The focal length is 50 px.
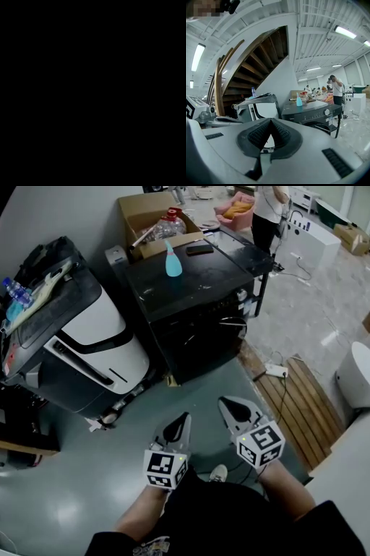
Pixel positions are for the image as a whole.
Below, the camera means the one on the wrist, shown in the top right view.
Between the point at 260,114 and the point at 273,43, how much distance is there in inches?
66.93

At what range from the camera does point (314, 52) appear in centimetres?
203.2

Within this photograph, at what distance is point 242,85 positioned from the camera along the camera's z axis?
1.402 metres

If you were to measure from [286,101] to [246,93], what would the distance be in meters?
1.508

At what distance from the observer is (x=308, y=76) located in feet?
14.665

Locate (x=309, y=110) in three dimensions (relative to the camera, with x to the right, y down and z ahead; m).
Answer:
(0.326, 0.192, 0.519)

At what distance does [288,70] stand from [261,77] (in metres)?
1.104

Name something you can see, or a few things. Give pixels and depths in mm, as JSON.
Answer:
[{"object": "control strip", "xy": [310, 115], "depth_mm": 503}]

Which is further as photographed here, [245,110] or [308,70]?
[308,70]

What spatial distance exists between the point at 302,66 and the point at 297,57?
1.340m

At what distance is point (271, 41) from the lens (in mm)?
972

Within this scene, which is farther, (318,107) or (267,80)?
(267,80)

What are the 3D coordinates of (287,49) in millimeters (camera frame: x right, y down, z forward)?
(365, -1555, 1666)

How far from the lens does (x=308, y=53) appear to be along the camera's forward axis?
209.6cm

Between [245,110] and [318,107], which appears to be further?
[245,110]

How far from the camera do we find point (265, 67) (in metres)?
1.735

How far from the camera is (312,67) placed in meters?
3.637

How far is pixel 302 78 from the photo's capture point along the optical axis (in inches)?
175.85
